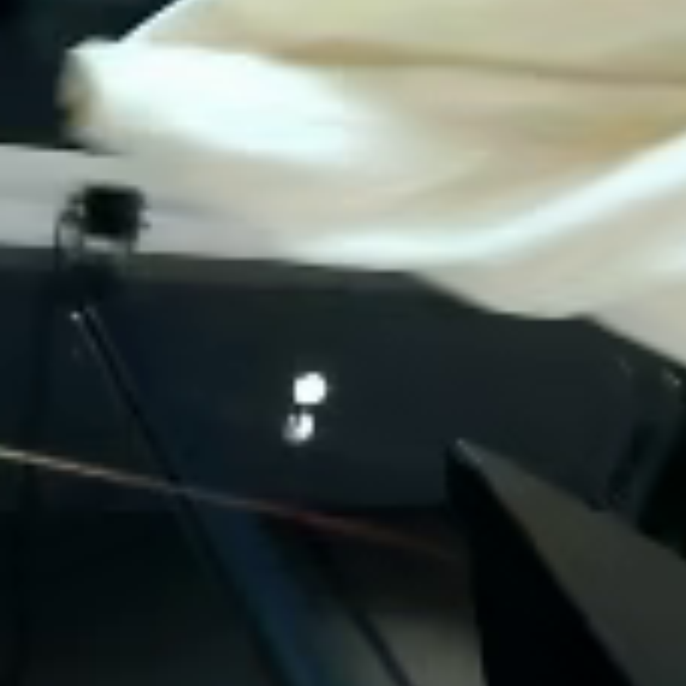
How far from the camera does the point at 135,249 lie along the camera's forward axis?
0.250m

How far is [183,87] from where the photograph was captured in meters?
0.208

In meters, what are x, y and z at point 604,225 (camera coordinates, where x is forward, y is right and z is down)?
(0.254, 0.045, -0.020)

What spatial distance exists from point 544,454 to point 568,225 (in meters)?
0.075

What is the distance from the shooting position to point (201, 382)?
270 millimetres

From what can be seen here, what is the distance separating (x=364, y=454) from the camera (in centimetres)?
29.3

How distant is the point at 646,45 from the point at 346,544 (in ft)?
0.386

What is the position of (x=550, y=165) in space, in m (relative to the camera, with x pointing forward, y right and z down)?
(0.252, 0.036, -0.031)

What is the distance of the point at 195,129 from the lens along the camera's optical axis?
20.9 centimetres

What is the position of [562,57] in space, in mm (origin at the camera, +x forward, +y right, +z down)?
(250, 38, -49)

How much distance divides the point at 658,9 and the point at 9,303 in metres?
0.121

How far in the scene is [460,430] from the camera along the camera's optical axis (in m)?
0.300

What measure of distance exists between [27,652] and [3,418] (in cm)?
5.5

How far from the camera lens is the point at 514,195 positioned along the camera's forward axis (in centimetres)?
24.8

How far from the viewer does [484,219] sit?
246mm

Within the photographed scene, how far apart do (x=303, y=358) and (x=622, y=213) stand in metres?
0.065

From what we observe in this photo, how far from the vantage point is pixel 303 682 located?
0.318 metres

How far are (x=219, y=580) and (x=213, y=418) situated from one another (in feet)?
0.129
